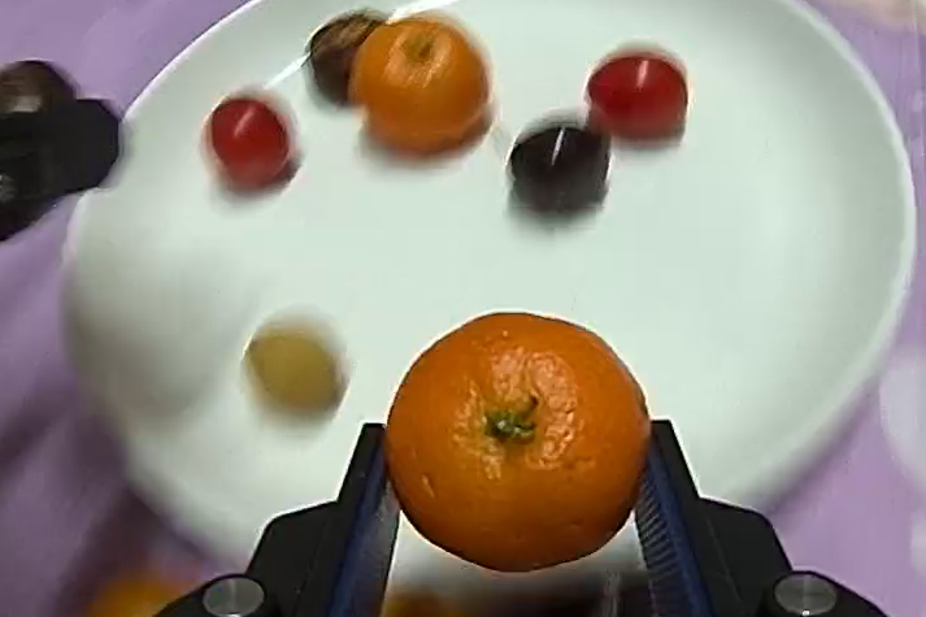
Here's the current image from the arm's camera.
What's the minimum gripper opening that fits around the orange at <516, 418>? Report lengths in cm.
Around 3.6 cm
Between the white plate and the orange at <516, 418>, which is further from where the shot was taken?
The white plate
